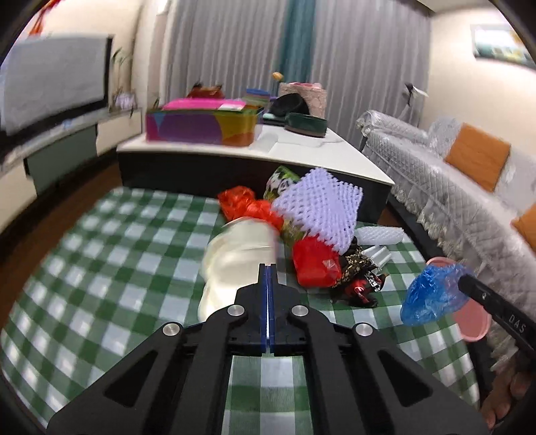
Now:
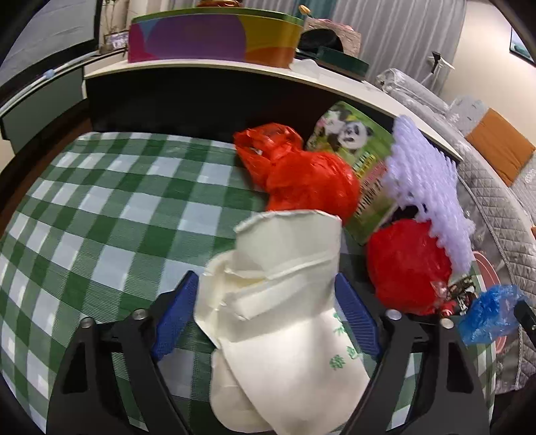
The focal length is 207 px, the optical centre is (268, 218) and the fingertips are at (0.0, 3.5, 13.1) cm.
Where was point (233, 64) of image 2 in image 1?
[214, 149]
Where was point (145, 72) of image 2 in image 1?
[159, 153]
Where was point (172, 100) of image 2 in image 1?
[179, 171]
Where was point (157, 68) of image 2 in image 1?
[168, 151]
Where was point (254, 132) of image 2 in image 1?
[228, 192]
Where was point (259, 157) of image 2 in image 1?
[230, 208]
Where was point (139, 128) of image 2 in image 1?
[156, 186]
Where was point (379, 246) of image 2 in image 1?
[296, 250]
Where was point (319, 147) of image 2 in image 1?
[268, 197]
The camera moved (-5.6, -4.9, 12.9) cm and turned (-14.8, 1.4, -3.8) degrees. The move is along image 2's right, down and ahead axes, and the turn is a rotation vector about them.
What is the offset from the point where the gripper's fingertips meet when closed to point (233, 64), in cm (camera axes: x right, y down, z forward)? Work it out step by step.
In image 1: (214, 149)
Lens distortion: too large to triangulate
Estimated depth ≈ 17.4 cm
Right of the camera ≈ -3.7 cm
Down from the camera ≈ -16.5 cm
From the fingertips = (right, down, depth) - fingertips = (-3.7, -16.5, 17.4) - (0.0, 3.5, 13.1) = (-3.7, -20.0, 4.3) cm
Between the fingers? no
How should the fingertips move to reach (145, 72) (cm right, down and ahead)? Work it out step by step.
In image 1: (159, 153)
Lens distortion: too large to triangulate
Estimated depth ≈ 16.6 cm
Right of the camera ≈ -14.6 cm
Down from the camera ≈ -17.4 cm
From the fingertips = (right, down, depth) - fingertips = (-14.6, -17.4, 16.6) - (0.0, 3.5, 13.1) = (-14.6, -20.9, 3.5) cm
Between the fingers? no
